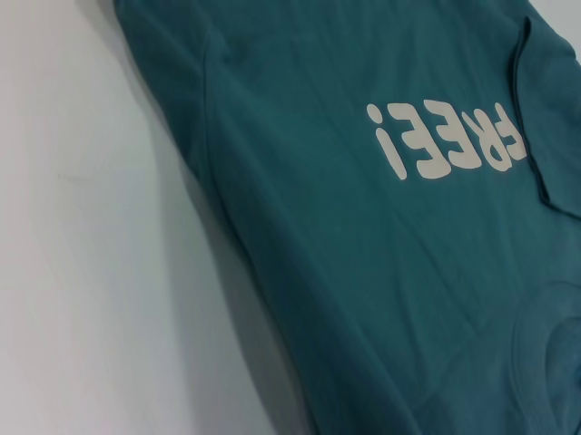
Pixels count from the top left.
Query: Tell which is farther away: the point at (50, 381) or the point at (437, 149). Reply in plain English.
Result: The point at (437, 149) is the more distant one.
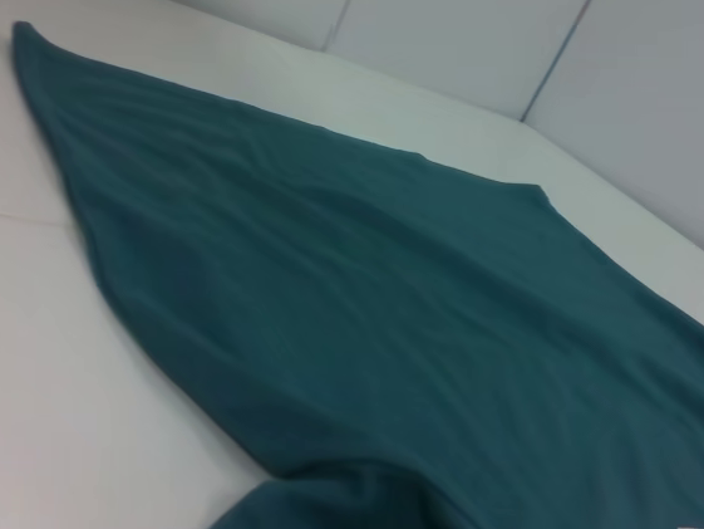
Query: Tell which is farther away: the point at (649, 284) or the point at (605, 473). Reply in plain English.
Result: The point at (649, 284) is the more distant one.
